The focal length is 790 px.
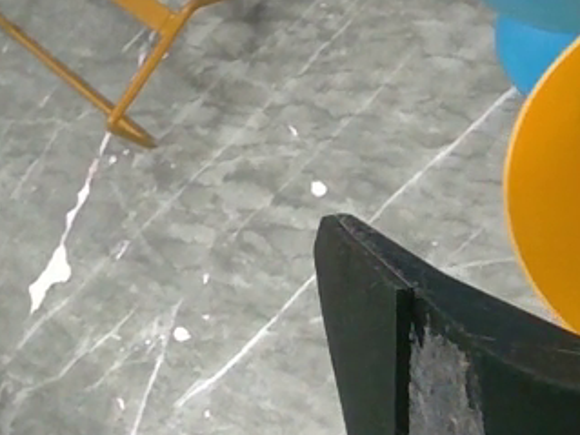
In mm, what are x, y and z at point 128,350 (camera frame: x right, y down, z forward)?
(-80, 65, 385)

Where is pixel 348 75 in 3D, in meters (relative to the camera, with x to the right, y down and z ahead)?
(0.025, -0.065, 0.364)

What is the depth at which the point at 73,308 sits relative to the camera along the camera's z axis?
39.8 centimetres

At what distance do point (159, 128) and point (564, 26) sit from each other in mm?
225

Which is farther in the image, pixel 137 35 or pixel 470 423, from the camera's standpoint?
pixel 137 35

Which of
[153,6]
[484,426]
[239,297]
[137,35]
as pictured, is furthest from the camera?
[137,35]

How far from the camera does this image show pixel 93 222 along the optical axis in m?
0.400

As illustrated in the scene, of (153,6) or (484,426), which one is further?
(153,6)

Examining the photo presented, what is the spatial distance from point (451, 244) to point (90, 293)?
177 mm

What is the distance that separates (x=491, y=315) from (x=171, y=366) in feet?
0.969

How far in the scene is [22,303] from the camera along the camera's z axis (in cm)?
40.9

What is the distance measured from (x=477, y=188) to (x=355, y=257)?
227mm

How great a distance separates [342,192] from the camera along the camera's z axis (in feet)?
1.178

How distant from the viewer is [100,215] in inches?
15.70

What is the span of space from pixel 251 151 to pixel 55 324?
0.136 metres

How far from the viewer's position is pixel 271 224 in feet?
1.208

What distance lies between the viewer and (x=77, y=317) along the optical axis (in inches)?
15.63

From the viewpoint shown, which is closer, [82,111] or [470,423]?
[470,423]

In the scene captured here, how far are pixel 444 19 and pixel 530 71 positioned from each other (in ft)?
0.141

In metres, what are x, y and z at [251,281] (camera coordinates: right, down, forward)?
(-0.019, 0.029, 0.369)

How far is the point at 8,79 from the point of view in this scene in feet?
1.410

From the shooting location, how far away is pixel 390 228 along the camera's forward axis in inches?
13.81

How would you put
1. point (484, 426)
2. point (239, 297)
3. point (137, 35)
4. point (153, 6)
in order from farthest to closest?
point (137, 35), point (239, 297), point (153, 6), point (484, 426)
